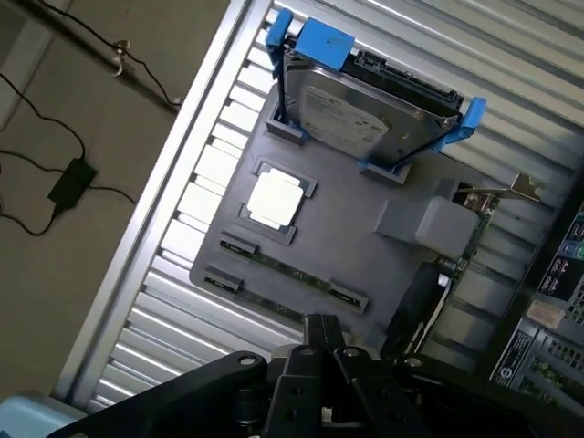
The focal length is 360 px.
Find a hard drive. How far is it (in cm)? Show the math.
Pixel: (370, 109)
Edge pixels: (284, 69), (436, 139)
Size in pixels = √((436 - 284)² + (139 - 69)²) = 167 px
Actual size ≈ 9.7 cm
Depth = focal length × actual size / size in pixels = 360 × 9.7 / 167 = 20.9 cm
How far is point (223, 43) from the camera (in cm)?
33.9
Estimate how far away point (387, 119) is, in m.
0.209
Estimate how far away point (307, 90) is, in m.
0.220
